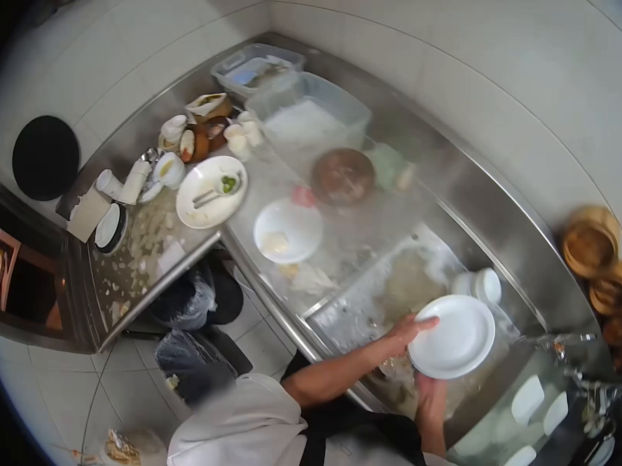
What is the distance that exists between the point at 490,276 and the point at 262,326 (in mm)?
1146

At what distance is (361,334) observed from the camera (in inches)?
26.43

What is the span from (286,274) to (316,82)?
1.889 feet

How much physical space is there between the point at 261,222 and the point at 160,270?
0.376 meters

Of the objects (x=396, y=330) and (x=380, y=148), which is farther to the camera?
(x=380, y=148)

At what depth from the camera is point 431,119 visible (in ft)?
1.599

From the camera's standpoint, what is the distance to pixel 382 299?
2.319ft

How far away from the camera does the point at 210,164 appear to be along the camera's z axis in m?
0.762

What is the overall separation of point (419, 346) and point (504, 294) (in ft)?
1.674

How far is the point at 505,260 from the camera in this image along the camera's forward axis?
1.749 feet

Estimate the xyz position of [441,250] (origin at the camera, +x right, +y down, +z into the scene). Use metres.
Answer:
(0.433, 0.063, 0.720)

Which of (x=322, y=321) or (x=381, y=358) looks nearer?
(x=381, y=358)

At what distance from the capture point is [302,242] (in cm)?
63.8

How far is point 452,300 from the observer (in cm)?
47.1

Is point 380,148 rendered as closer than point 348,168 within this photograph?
No

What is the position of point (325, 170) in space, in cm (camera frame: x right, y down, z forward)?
(3.2, -14.4, 54.3)

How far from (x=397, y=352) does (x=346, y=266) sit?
0.255m

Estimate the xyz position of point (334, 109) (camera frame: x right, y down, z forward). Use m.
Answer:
(0.065, -0.370, 0.647)

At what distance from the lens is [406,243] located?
74.2 cm

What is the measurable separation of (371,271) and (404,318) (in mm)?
262

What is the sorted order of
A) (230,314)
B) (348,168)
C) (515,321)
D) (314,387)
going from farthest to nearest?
(230,314) → (515,321) → (348,168) → (314,387)

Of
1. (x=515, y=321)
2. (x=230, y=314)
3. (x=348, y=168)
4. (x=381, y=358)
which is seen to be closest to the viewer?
(x=381, y=358)

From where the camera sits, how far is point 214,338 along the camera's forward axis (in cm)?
136.9
